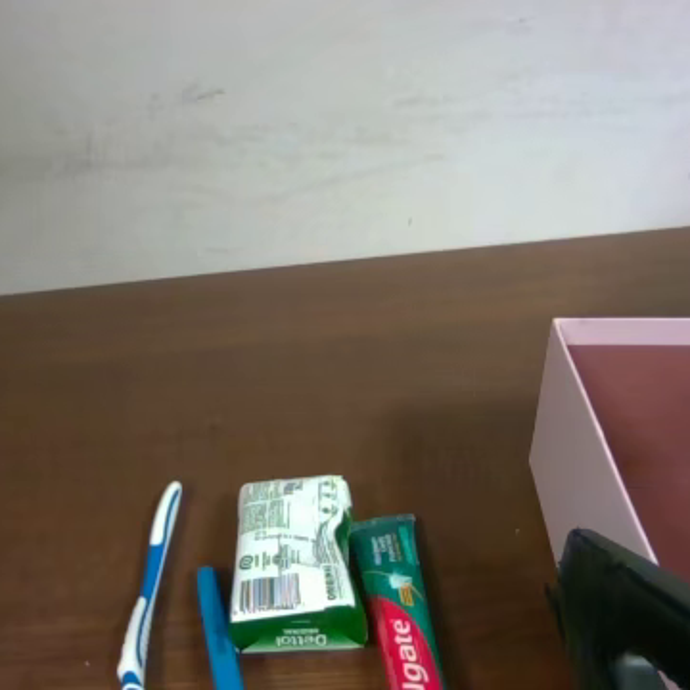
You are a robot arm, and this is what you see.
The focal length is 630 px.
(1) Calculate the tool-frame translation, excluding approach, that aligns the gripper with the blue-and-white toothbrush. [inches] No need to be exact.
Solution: left by 2, down by 6
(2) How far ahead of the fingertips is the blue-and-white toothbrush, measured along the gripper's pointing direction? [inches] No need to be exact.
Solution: 4
